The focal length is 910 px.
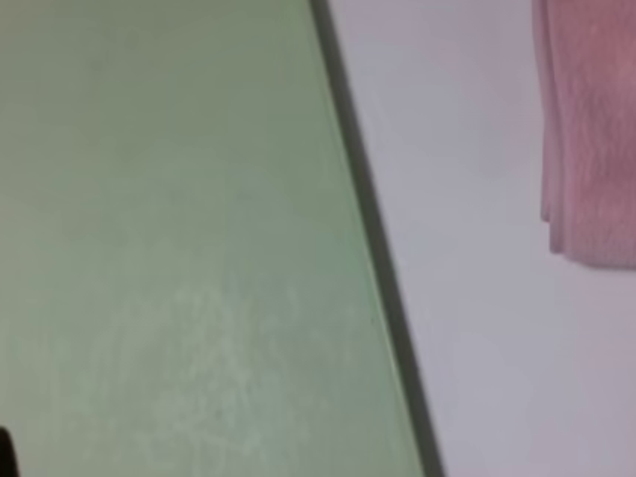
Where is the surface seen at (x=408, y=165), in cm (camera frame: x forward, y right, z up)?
(40.3, 4.0, 3.2)

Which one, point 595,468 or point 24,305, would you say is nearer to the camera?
point 595,468

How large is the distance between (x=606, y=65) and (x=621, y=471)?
15.7cm

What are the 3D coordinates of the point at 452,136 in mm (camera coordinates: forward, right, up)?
(400, 59, 45)

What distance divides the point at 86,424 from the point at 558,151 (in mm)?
235

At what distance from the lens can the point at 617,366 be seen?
14.10 inches

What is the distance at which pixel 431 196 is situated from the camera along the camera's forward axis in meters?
0.397

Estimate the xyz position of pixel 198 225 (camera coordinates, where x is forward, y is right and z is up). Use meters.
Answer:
(0.420, -0.054, 0.006)

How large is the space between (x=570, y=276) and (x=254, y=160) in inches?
5.90

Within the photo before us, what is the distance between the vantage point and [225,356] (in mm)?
402

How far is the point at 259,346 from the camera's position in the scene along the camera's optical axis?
0.399m

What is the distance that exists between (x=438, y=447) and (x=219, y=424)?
0.311 feet

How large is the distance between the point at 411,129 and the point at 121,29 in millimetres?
155

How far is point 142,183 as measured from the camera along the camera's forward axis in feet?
1.421

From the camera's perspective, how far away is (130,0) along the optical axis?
45.9 centimetres

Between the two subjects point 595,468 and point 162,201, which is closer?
point 595,468

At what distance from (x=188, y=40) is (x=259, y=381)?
0.167m

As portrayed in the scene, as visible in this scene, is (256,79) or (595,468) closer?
(595,468)

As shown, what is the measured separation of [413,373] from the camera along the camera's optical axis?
0.382 m

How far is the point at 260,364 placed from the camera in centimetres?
39.6

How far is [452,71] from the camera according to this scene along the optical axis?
407 millimetres
